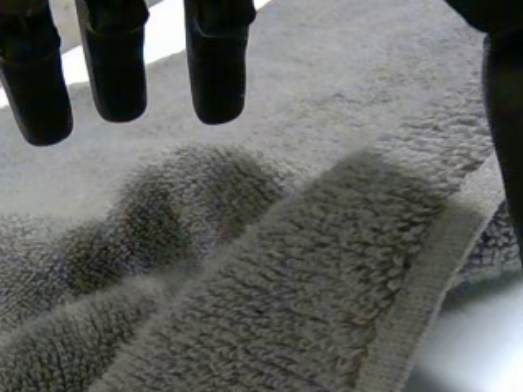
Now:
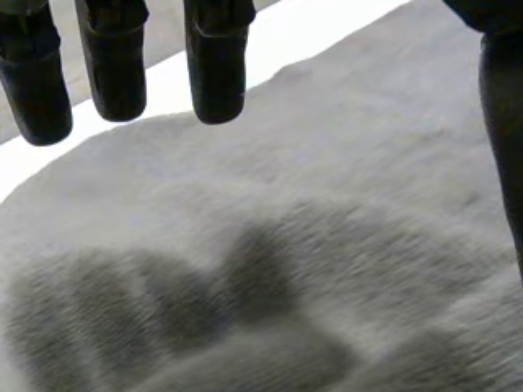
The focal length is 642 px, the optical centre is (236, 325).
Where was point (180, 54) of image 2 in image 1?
hidden
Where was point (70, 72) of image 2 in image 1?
out of view
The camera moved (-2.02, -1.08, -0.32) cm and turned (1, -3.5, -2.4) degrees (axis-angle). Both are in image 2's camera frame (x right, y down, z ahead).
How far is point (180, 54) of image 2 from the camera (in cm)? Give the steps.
Same point in image 1: hidden, so can't triangulate
Depth ≈ 70.6 cm
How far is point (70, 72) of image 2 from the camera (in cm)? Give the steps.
Same point in image 1: out of view, so can't triangulate
Depth ≈ 68.0 cm
